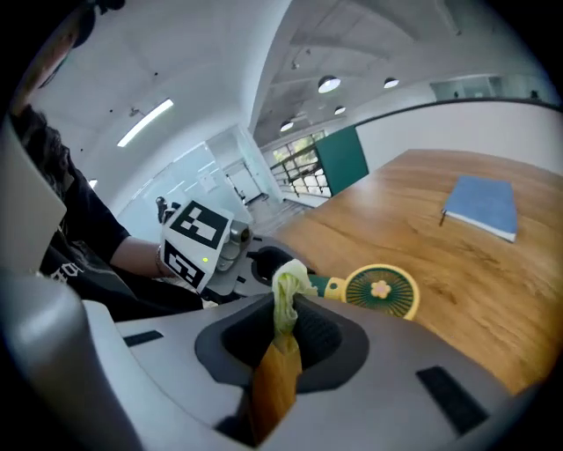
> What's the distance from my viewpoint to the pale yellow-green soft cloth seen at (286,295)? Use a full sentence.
In this image, the depth of the pale yellow-green soft cloth seen at (286,295) is roughly 0.106 meters.
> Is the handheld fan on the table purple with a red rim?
No, the handheld fan is green with a yellow rim.
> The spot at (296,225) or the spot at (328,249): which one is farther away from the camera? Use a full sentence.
Between the spot at (296,225) and the spot at (328,249), the one lying at greater depth is the spot at (296,225).
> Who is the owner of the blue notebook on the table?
The owner of the notebook cannot be determined from the photo.
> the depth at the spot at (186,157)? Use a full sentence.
Seen from the camera, the spot at (186,157) lies at a depth of 2.646 meters.
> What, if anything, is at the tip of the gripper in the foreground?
A pale yellow-green, soft, crumpled item
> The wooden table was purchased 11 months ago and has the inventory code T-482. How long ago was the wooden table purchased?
11 months ago
